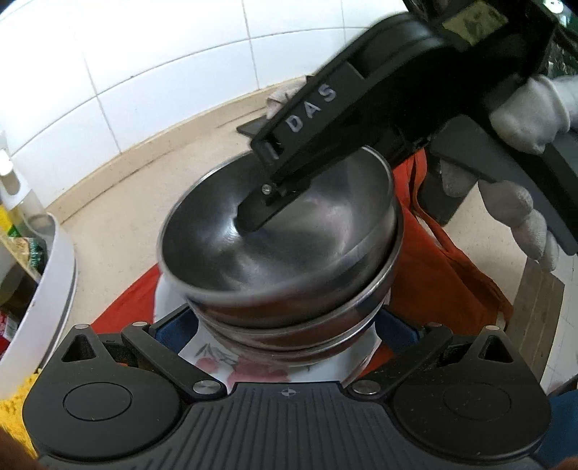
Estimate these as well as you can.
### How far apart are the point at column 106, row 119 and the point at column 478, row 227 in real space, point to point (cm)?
It's about 55 centimeters.

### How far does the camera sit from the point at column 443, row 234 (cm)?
I'd say 21 centimeters.

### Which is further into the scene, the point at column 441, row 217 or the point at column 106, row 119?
It's the point at column 106, row 119.

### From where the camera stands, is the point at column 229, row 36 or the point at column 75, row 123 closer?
It looks like the point at column 75, row 123 is nearer.

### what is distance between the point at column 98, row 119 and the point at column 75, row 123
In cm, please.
Roughly 4 centimeters.

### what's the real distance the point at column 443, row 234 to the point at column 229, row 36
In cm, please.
roughly 50 centimeters

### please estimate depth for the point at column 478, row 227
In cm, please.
Looks like 23 centimeters.

